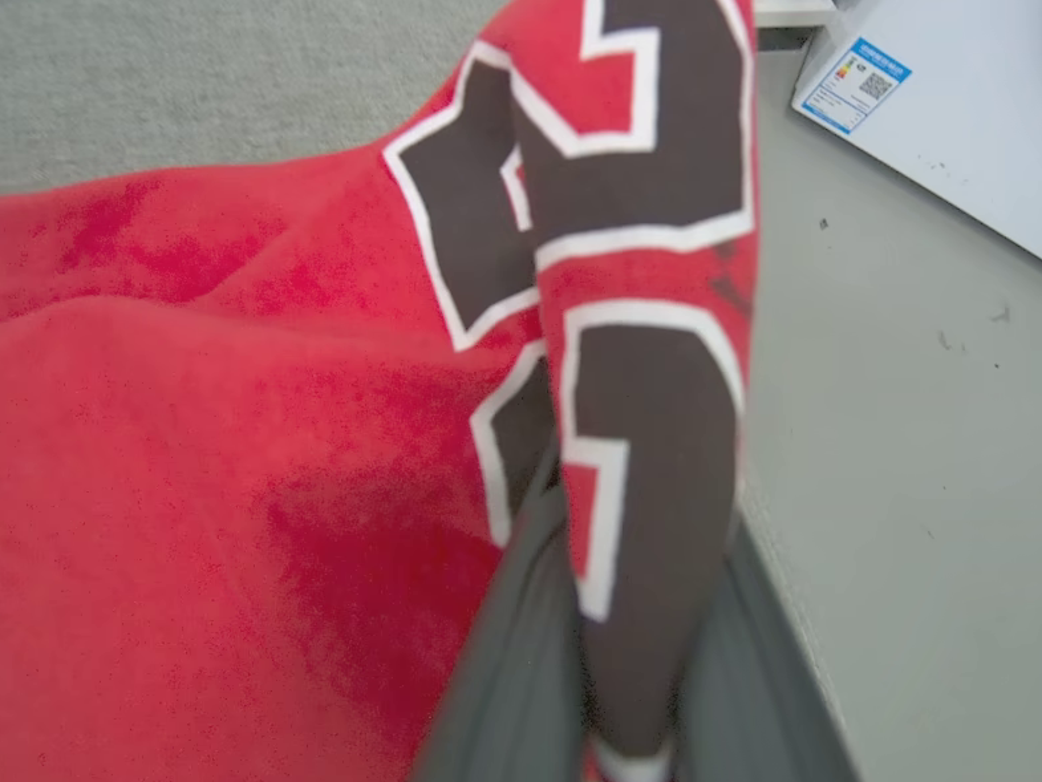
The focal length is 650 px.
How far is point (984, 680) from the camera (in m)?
0.509
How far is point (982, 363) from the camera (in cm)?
64.7
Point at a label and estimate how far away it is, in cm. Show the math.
Position in the image: (867, 73)
Opposite edges: (825, 121), (885, 54)
Apparent span = √((885 - 825)² + (121 - 54)²) = 90 px
Actual span ≈ 8.6 cm
Distance = focal length × actual span / apparent span = 650 × 8.6 / 90 = 62.1 cm
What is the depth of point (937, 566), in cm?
54.0
